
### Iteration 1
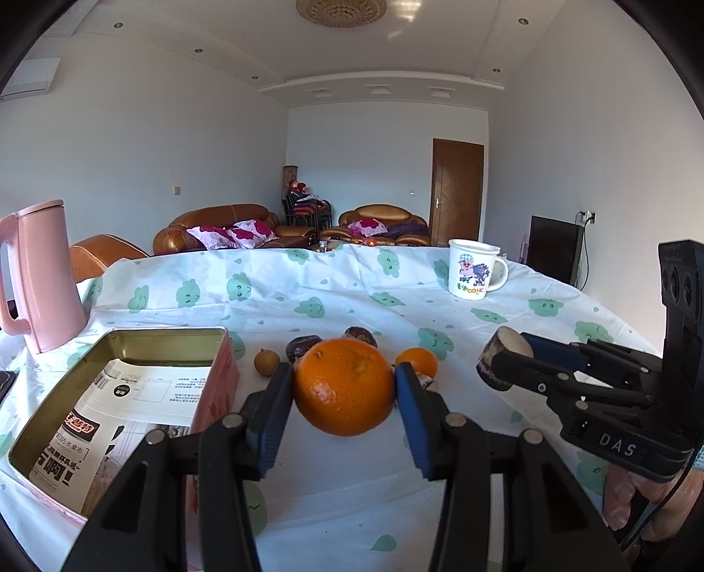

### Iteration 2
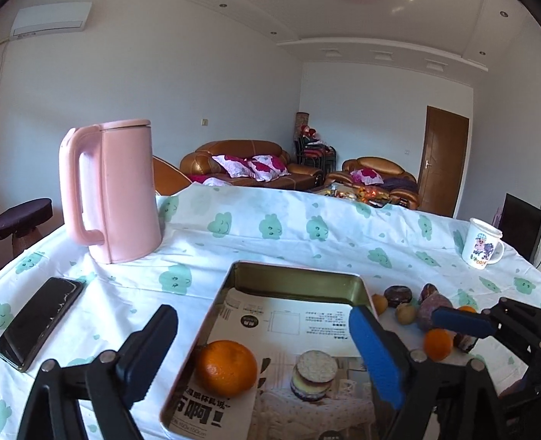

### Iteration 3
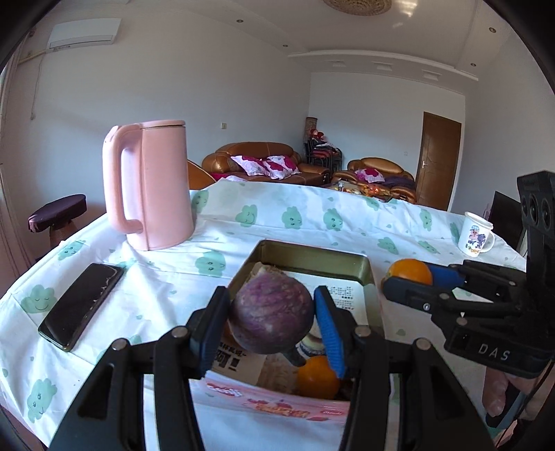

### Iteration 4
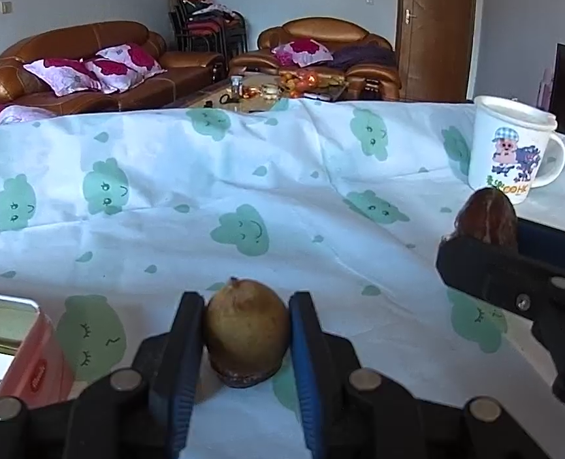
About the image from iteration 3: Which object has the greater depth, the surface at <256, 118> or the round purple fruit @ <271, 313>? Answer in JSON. {"value": "surface at <256, 118>"}
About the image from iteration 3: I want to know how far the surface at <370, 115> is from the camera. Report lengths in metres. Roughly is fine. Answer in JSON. {"value_m": 3.6}
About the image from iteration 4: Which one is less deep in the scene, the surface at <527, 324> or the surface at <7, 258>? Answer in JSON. {"value": "surface at <527, 324>"}
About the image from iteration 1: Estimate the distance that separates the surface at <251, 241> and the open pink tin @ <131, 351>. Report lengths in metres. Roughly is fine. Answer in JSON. {"value_m": 2.7}
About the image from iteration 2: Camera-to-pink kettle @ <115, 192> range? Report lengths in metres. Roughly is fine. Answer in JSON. {"value_m": 0.3}
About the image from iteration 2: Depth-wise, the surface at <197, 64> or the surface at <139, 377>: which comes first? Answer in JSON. {"value": "surface at <139, 377>"}
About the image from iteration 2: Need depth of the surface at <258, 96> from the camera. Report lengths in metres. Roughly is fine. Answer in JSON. {"value_m": 3.5}
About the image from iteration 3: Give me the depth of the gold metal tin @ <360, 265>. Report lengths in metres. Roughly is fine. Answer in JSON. {"value_m": 0.3}
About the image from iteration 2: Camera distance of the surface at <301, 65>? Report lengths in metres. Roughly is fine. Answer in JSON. {"value_m": 4.3}
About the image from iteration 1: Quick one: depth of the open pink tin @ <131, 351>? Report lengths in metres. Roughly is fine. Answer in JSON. {"value_m": 0.2}
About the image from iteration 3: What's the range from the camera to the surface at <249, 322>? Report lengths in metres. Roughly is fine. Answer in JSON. {"value_m": 0.1}
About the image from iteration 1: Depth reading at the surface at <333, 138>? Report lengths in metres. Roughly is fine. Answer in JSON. {"value_m": 4.1}
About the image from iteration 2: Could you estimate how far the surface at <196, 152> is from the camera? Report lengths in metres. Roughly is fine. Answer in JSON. {"value_m": 2.7}
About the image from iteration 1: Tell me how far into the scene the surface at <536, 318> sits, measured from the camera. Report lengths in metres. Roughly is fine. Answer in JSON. {"value_m": 0.4}
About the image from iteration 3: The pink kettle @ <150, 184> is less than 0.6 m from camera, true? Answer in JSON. {"value": true}
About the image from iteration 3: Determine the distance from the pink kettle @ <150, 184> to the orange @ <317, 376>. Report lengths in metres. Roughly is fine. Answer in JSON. {"value_m": 0.3}
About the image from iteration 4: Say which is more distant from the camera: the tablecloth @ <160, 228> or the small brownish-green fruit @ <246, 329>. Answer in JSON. {"value": "tablecloth"}
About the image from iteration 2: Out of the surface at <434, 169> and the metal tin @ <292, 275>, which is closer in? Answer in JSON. {"value": "metal tin @ <292, 275>"}
